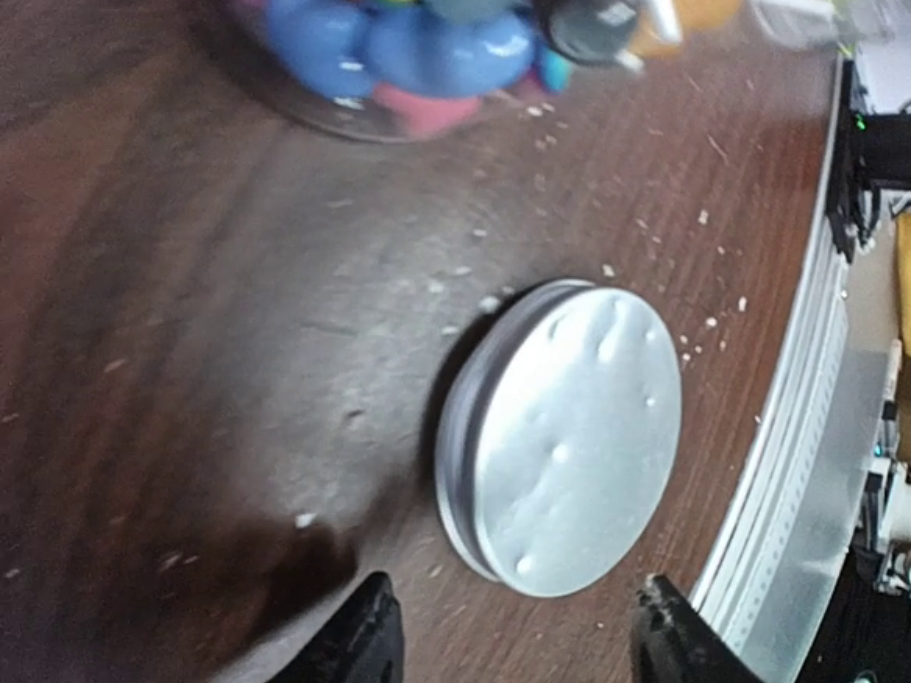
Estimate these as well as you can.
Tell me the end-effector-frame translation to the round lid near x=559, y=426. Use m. right 0.009, up 0.017, forward 0.037
